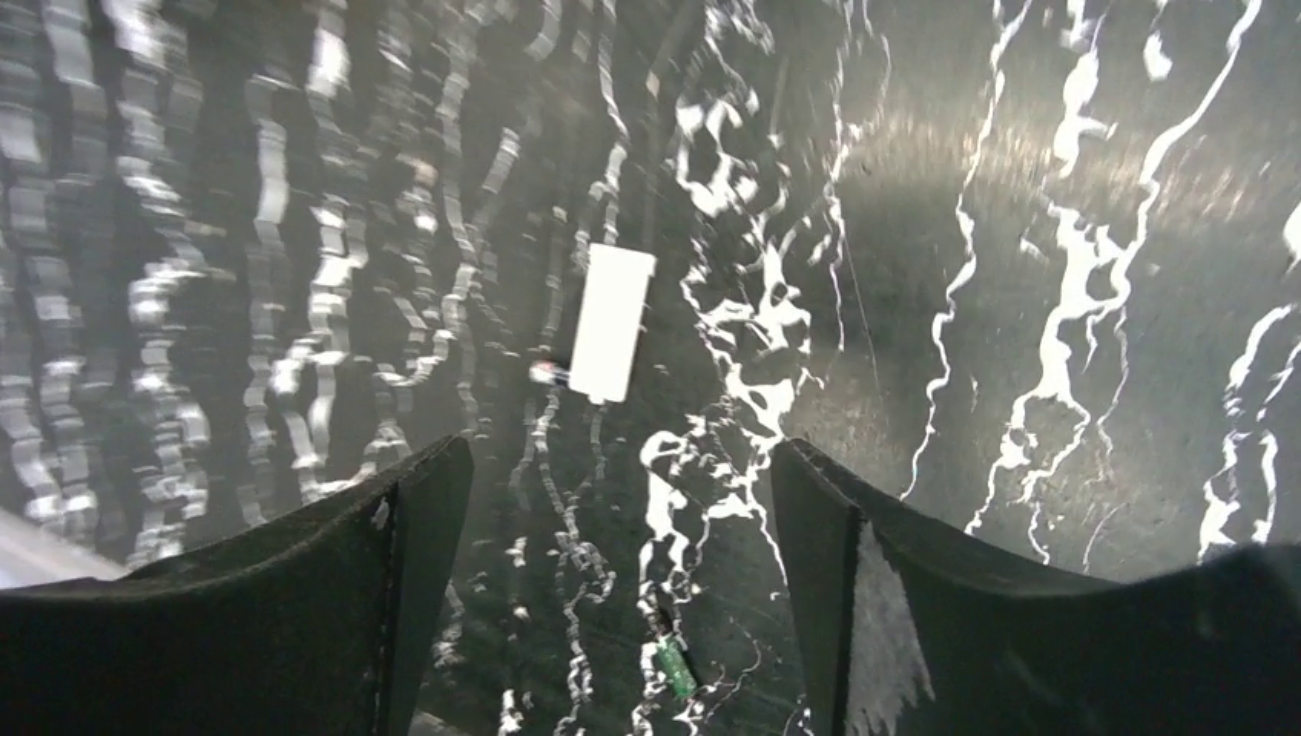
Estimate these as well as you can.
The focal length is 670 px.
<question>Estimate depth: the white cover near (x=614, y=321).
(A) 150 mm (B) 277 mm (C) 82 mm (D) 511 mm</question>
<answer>B</answer>
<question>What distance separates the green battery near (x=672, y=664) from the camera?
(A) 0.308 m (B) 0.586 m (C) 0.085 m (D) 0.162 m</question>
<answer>A</answer>
